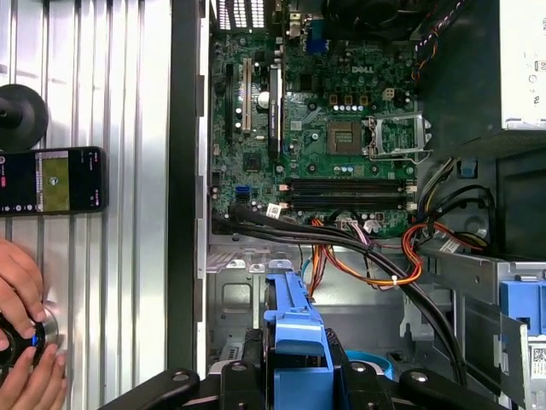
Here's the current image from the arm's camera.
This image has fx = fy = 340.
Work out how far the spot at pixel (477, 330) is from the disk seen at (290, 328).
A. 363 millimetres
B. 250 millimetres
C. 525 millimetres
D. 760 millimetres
B. 250 millimetres
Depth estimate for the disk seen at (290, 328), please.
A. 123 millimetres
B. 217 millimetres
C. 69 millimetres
A. 123 millimetres
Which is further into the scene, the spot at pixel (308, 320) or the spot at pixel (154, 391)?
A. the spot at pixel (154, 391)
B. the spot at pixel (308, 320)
B. the spot at pixel (308, 320)
